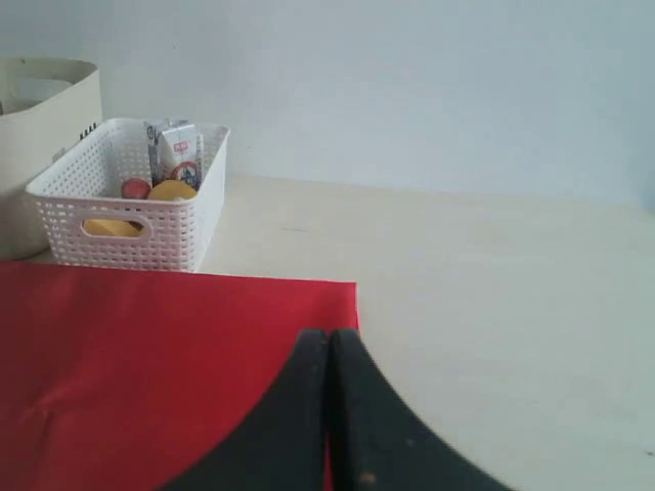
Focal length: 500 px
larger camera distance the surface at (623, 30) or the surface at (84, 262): the surface at (623, 30)
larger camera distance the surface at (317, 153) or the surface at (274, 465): the surface at (317, 153)
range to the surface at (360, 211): 63.6 cm
